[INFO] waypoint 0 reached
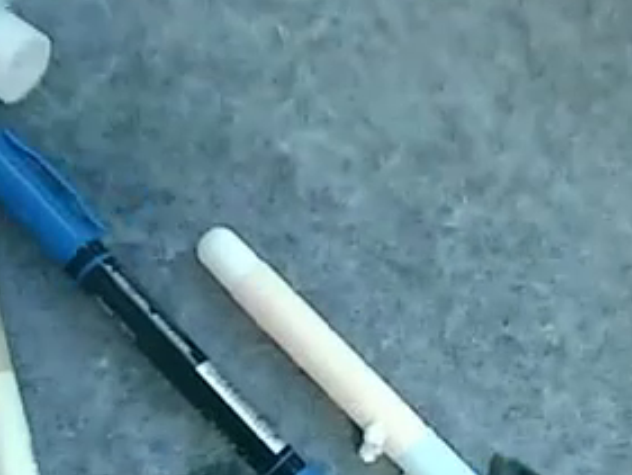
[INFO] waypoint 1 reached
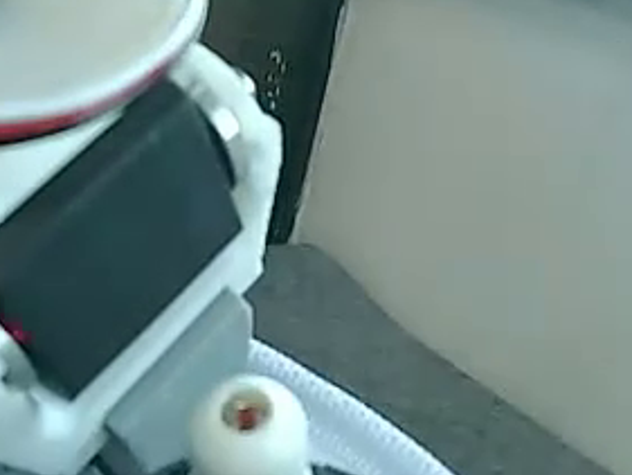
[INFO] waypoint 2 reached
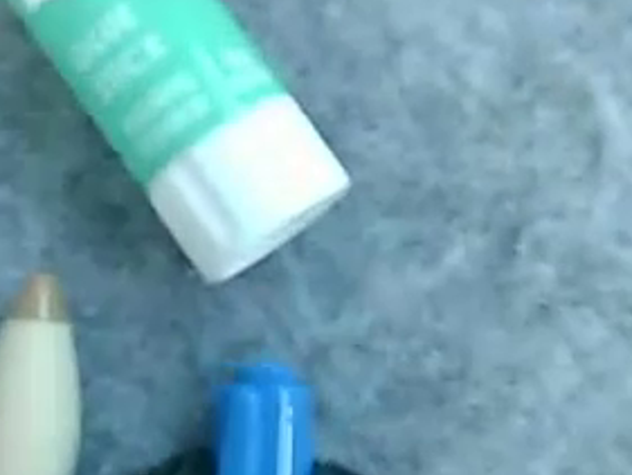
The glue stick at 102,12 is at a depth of 11.4 centimeters.
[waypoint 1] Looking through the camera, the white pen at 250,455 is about 10.7 centimeters away.
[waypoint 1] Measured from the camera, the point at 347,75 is 70.6 centimeters away.
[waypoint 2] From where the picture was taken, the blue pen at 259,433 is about 11.2 centimeters away.
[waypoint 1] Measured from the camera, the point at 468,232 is 62.4 centimeters away.
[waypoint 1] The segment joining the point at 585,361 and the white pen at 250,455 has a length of 48.2 centimeters.
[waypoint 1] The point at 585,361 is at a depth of 56.0 centimeters.
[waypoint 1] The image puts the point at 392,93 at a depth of 67.2 centimeters.
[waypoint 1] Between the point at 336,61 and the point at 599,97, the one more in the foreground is the point at 599,97.
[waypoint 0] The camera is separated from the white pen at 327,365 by 24.3 centimeters.
